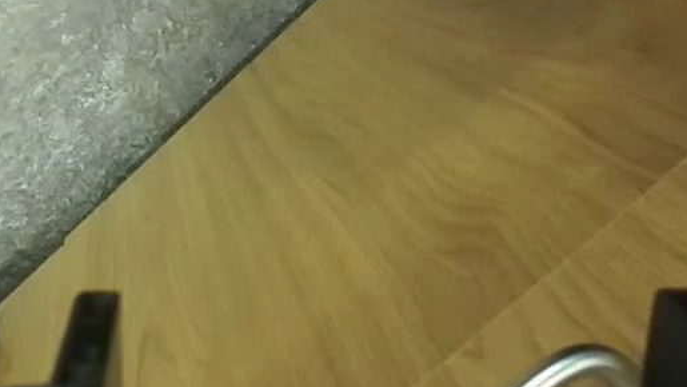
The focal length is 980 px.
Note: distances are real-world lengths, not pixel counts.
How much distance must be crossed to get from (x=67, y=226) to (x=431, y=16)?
50.0cm

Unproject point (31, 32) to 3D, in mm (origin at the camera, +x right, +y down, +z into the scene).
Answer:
(-301, -156, 916)

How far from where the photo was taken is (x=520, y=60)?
51.2cm

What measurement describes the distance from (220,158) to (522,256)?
15.44 inches

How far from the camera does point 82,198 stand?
0.977 metres

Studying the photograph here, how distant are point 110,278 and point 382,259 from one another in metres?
0.329

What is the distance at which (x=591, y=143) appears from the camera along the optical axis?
16.34 inches

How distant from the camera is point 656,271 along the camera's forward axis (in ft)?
0.957

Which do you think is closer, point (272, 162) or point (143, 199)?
point (272, 162)

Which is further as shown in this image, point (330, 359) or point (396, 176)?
point (396, 176)

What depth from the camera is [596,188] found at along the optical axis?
389mm

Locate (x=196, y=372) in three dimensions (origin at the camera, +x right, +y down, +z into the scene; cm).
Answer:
(-7.8, 9.5, 51.2)

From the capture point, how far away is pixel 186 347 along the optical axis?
0.542 meters

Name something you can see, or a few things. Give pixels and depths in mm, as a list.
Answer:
- bottom cabinet (322, 226): 536 mm

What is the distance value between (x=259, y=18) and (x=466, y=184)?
55.3 cm

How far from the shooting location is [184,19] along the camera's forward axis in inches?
37.41

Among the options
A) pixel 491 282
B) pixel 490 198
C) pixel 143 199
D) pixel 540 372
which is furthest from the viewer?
pixel 143 199

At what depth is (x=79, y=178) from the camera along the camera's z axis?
96.9 centimetres
